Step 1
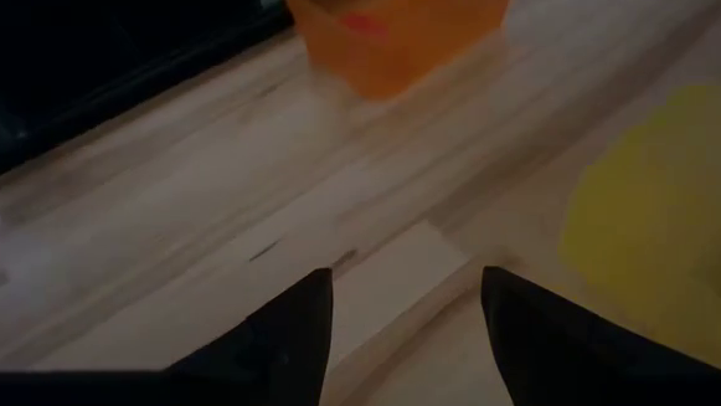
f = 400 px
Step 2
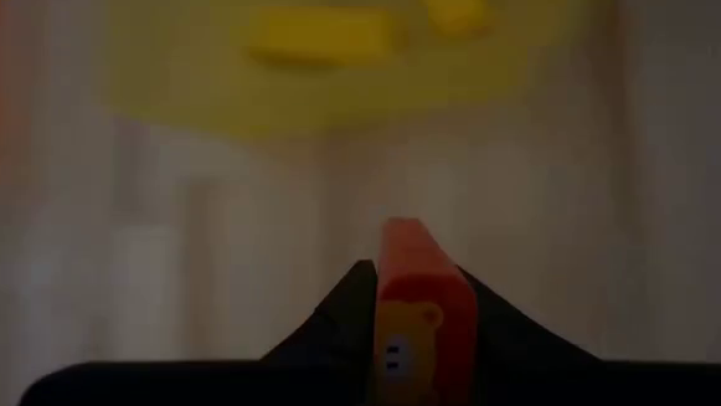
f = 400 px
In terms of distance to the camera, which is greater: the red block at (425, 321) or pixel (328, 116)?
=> pixel (328, 116)
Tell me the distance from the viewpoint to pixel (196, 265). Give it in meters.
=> 0.223 m
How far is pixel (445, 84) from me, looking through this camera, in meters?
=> 0.193 m
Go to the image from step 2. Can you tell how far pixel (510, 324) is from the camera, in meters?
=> 0.069 m
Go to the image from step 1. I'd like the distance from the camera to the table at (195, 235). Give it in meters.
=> 0.289 m
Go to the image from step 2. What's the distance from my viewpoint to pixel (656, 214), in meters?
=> 0.160 m
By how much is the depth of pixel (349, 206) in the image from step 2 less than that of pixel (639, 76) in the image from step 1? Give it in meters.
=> 0.143 m
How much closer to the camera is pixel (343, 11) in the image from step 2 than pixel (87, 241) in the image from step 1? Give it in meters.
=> 0.088 m
